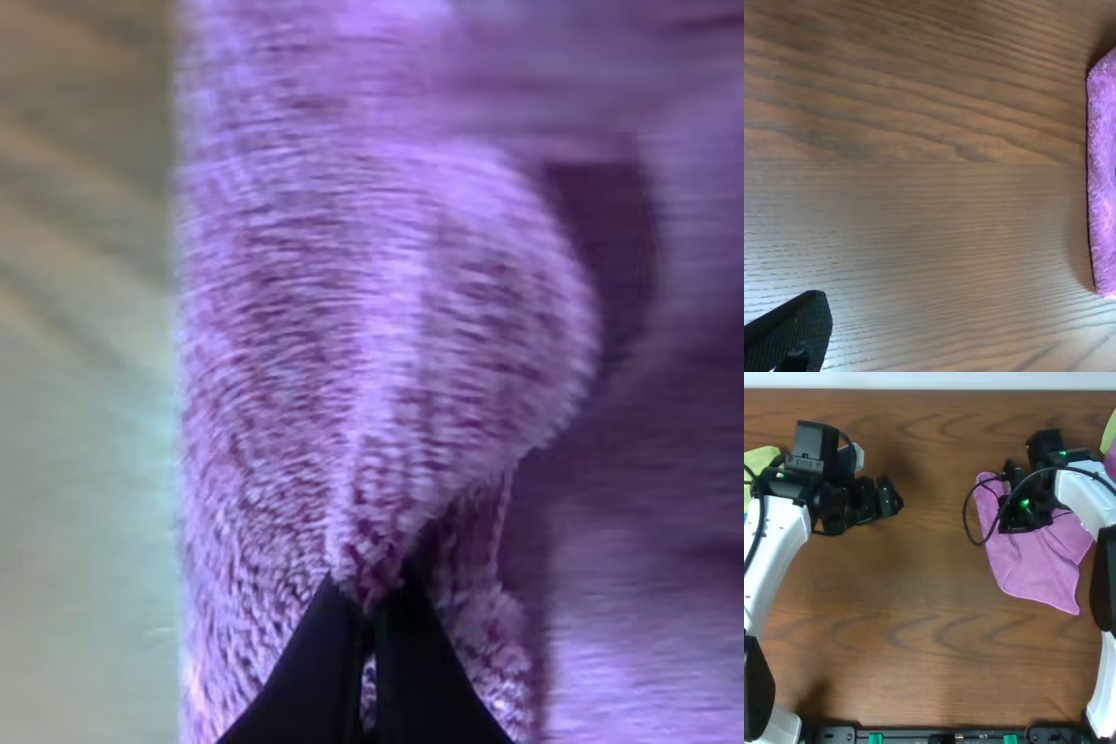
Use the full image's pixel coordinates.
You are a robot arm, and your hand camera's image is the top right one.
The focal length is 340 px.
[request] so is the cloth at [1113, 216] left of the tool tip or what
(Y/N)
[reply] N
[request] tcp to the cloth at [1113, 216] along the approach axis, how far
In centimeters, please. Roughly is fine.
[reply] 21
